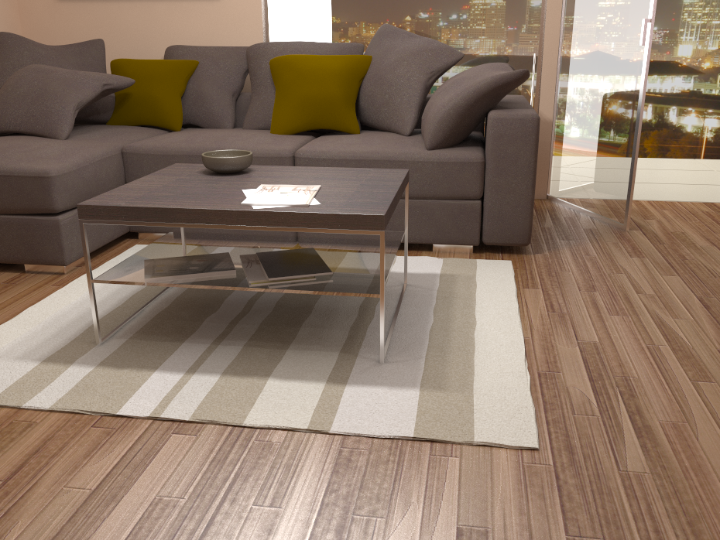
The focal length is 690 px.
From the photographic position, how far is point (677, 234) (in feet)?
13.4

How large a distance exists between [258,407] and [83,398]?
586mm

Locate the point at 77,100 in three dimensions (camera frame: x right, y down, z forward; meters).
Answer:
(-1.61, -0.97, 3.94)

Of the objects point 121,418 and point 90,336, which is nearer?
point 121,418

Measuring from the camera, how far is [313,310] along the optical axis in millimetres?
2961

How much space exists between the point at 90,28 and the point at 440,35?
2604mm

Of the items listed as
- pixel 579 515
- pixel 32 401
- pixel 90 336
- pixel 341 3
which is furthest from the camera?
pixel 341 3

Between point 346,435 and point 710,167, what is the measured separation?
543 centimetres

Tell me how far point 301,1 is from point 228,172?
7.95ft

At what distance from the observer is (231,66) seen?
461 centimetres

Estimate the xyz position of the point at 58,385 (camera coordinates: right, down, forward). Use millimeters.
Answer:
(-1021, 392, 2346)

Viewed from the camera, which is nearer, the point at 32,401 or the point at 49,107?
the point at 32,401

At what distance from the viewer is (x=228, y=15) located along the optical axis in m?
4.96

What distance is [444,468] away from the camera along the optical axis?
6.18ft

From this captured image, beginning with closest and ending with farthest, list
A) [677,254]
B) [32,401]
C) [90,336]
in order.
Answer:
[32,401] → [90,336] → [677,254]

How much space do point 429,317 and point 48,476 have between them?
155 centimetres

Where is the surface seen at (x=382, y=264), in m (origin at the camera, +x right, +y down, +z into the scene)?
(0.08, -0.02, 2.35)

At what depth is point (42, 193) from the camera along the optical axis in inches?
130

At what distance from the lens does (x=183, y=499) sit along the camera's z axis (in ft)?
5.81

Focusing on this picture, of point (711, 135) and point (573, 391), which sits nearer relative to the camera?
point (573, 391)

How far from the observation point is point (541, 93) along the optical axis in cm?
478

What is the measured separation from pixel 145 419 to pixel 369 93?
2672 mm

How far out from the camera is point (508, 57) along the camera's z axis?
478 centimetres
